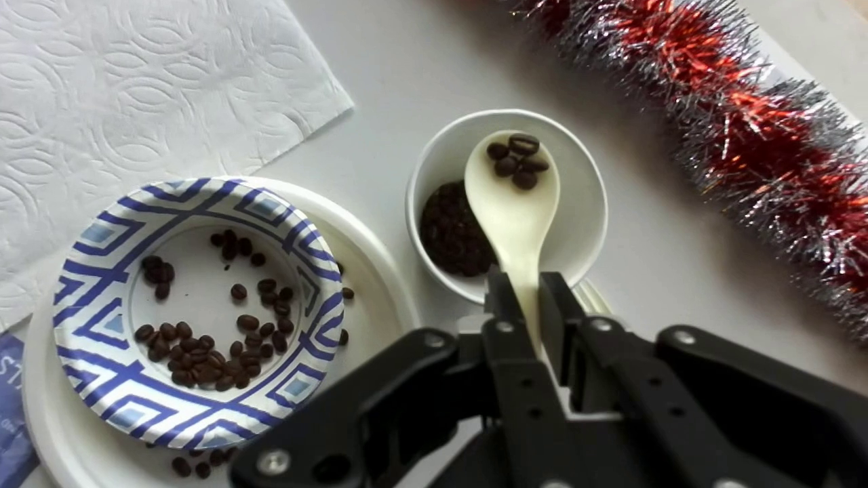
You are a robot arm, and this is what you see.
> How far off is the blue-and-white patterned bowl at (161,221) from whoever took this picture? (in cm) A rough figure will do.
Approximately 28 centimetres.
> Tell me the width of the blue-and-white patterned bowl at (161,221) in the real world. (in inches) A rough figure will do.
Approximately 6 inches.
